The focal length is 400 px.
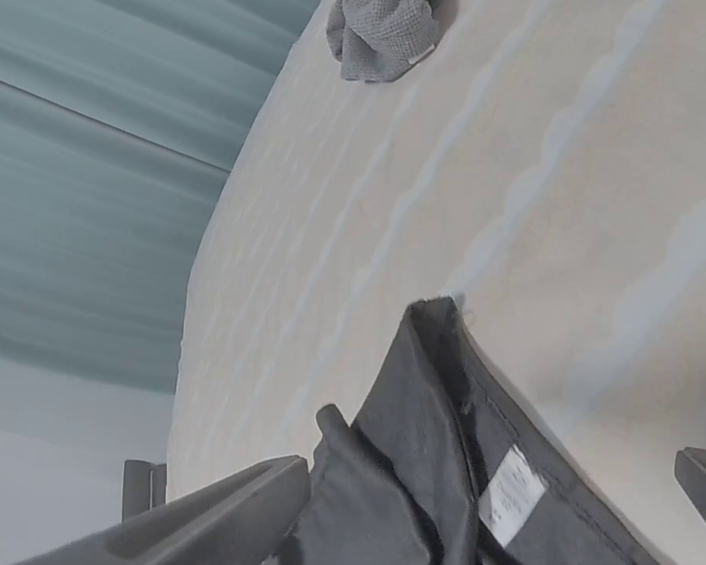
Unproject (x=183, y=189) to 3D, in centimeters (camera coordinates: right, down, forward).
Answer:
(-70.7, -36.4, 165.9)

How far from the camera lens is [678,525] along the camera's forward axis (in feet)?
0.243

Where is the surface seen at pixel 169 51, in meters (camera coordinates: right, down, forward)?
(-0.683, -0.771, 1.295)

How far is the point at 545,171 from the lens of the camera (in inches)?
5.74

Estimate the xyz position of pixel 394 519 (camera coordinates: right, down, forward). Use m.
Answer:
(0.013, 0.104, 0.165)

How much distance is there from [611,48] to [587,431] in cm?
15.0

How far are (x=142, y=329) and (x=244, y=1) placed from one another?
5.481ft

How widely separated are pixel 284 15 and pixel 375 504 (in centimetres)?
150.5

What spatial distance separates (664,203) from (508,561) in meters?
0.132

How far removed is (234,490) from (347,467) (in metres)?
0.132

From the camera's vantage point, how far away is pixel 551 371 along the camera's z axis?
12.5 centimetres

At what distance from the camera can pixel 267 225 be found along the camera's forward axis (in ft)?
1.823

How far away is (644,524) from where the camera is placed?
83 millimetres

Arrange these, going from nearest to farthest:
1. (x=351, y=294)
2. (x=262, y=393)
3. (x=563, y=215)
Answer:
(x=563, y=215), (x=351, y=294), (x=262, y=393)

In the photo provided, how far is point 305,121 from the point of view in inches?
21.86

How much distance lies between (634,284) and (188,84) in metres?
1.616

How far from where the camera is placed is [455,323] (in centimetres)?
16.9

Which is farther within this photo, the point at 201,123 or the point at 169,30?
the point at 201,123

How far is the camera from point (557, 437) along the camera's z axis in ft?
0.381

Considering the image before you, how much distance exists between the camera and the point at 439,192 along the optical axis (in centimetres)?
21.1

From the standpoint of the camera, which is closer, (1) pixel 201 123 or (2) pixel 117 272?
(1) pixel 201 123

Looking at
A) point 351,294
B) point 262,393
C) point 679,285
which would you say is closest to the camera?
point 679,285

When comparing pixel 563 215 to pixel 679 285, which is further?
pixel 563 215
